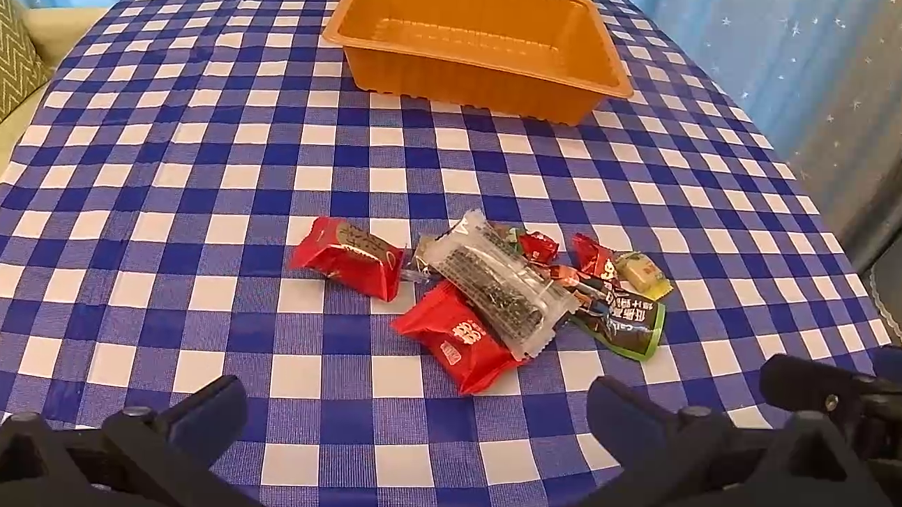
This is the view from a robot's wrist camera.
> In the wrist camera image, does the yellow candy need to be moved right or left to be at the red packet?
left
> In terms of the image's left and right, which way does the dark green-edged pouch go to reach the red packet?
left
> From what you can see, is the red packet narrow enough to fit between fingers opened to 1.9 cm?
no
